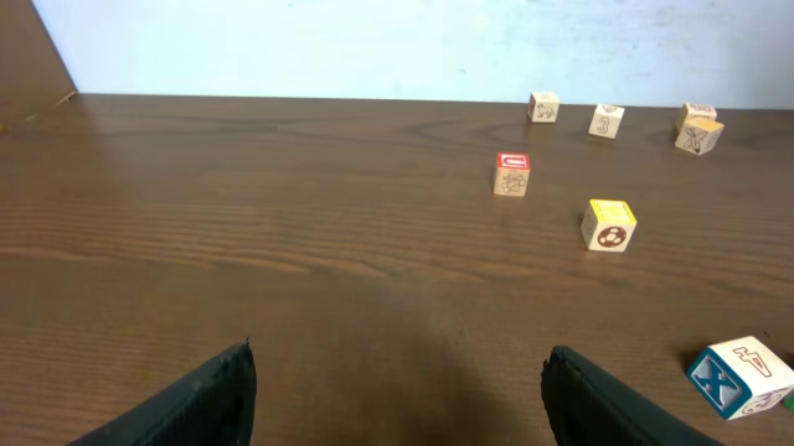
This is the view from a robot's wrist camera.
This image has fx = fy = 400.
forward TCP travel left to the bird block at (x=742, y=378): 7.9cm.
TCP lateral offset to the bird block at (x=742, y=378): 17.7cm right.
